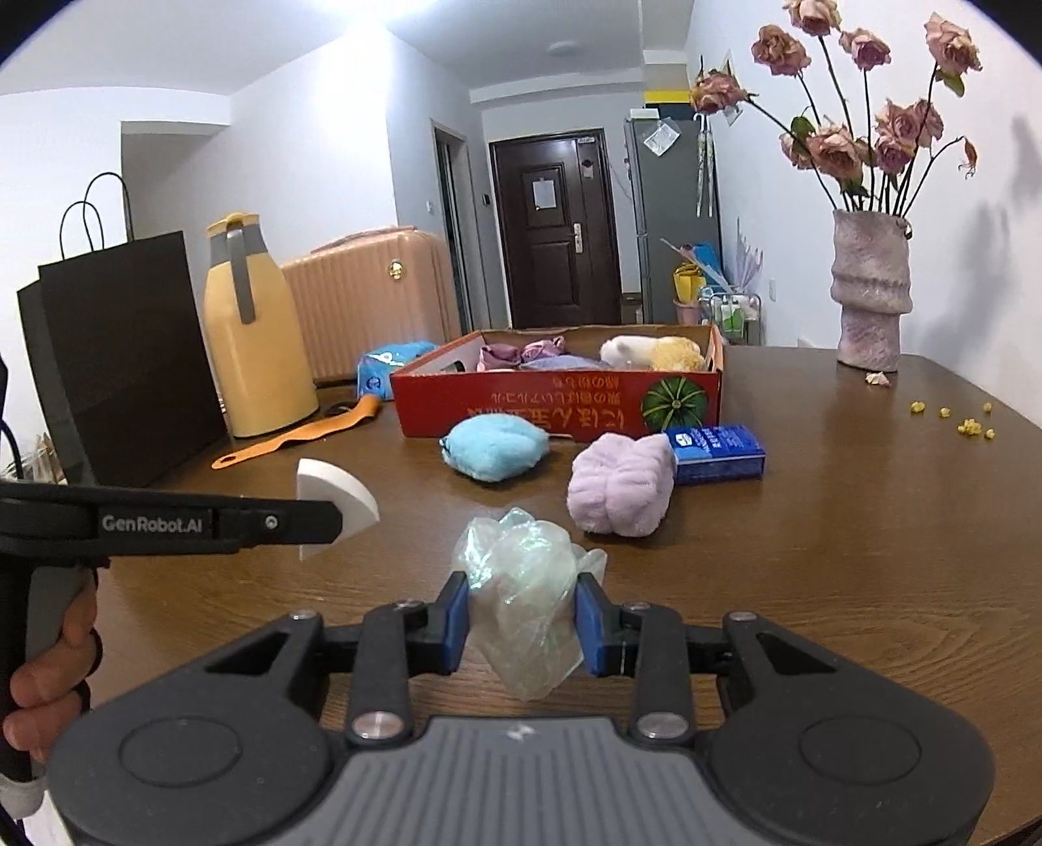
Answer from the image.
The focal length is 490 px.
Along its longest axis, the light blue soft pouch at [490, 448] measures 89mm.
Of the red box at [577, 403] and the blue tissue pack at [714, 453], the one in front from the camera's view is the blue tissue pack.
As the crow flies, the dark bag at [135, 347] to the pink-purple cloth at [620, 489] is 616mm.
